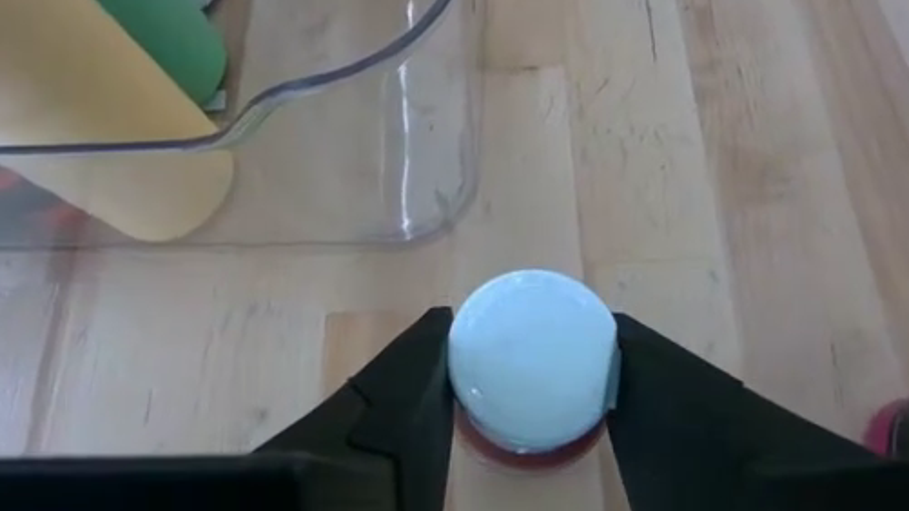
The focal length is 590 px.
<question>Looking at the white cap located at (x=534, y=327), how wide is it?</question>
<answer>Close to 2.5 centimeters.</answer>
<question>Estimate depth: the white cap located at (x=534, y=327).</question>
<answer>Somewhere near 9.0 centimeters.</answer>
